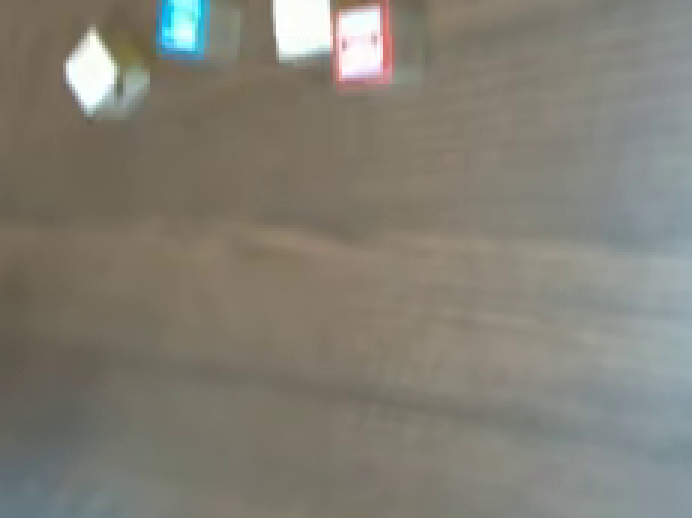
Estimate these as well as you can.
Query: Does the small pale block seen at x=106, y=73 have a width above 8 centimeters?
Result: No
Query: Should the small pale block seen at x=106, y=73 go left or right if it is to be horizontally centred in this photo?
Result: right
